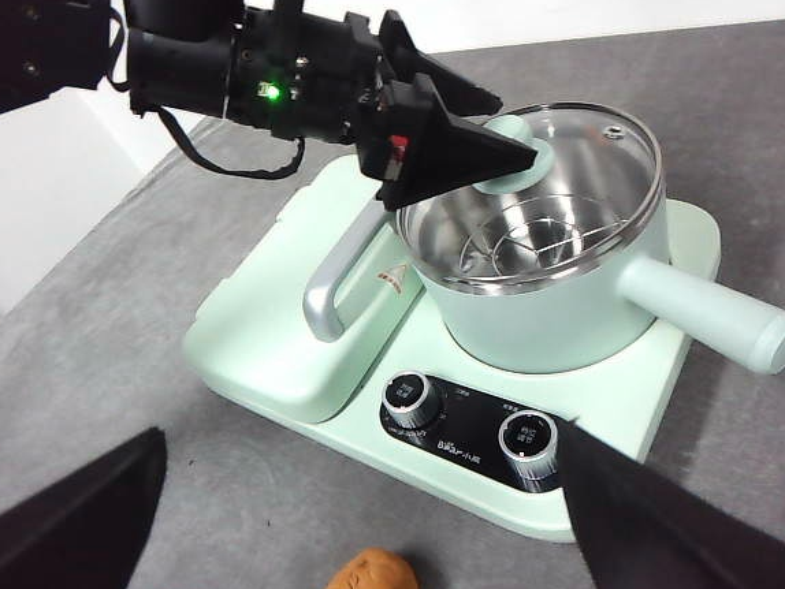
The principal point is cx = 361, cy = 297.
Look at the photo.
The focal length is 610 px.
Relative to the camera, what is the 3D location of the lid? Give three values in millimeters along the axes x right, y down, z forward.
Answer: [106, -43, 367]
